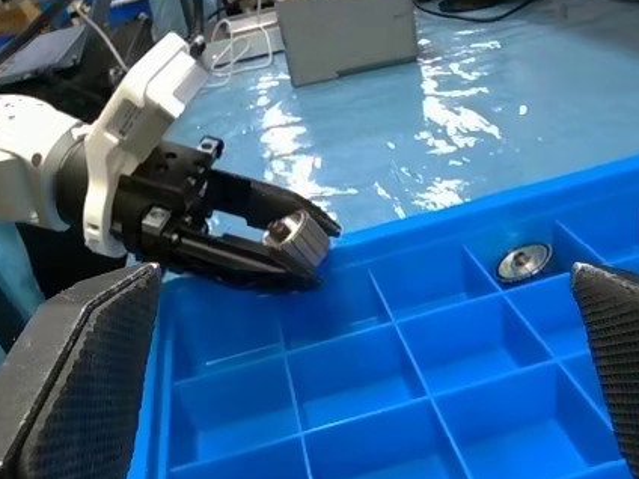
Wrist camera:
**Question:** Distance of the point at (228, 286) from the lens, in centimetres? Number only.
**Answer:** 28

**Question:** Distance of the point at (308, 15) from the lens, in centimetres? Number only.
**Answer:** 72

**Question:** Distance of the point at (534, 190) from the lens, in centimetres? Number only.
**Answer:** 32

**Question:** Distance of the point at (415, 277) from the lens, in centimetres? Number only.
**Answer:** 32

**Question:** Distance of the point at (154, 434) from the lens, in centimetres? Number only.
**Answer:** 24

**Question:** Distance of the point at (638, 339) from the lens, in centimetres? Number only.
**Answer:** 9

